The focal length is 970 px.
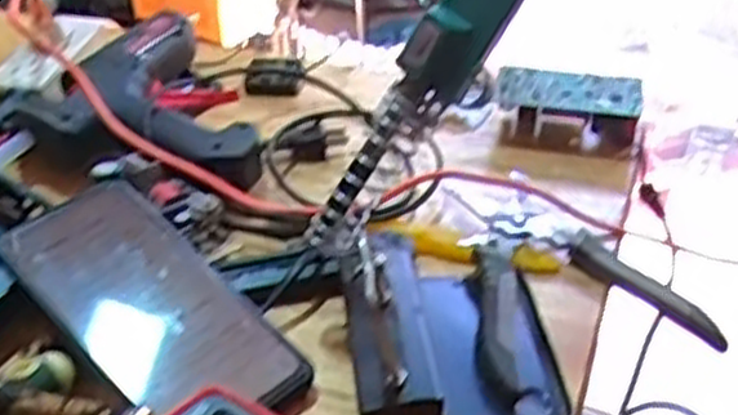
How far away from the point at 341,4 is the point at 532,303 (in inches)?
35.41

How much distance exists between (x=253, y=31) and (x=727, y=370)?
2.874ft

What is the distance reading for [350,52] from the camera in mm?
1364

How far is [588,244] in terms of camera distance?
53.4 cm

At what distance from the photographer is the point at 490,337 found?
0.467 meters

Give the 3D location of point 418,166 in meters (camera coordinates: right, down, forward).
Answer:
(0.031, -0.025, 0.603)

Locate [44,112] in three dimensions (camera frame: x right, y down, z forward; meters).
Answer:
(-0.195, -0.057, 0.589)

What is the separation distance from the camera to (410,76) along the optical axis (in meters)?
0.444

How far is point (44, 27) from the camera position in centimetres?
68.6

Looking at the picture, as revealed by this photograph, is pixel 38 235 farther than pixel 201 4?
No

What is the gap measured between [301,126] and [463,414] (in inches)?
10.30

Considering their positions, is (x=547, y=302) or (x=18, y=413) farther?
(x=547, y=302)

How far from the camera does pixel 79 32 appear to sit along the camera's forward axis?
71.8 centimetres

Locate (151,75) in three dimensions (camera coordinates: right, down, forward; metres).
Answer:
(-0.142, -0.087, 0.639)

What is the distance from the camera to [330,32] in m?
1.370

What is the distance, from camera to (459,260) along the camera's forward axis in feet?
1.741

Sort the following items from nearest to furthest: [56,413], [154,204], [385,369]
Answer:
[56,413]
[385,369]
[154,204]

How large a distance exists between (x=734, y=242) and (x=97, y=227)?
134.0cm

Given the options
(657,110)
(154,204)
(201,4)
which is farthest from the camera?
(657,110)

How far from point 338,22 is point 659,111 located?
711mm

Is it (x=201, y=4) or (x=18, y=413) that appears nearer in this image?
(x=18, y=413)

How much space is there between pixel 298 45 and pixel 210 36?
19.2cm

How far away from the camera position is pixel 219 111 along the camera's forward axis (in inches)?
26.36
